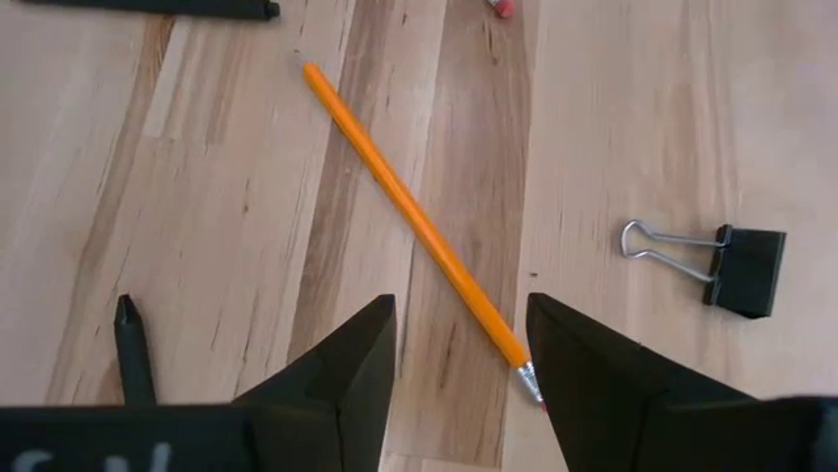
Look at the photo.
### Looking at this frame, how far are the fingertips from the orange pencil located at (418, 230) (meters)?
The gap between the jaw tips and the orange pencil located at (418, 230) is about 0.068 meters.

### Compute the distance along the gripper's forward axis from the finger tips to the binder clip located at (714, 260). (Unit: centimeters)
To be level with the binder clip located at (714, 260), the gripper must still advance 5.6 centimeters.

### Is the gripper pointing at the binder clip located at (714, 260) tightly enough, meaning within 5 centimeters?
no

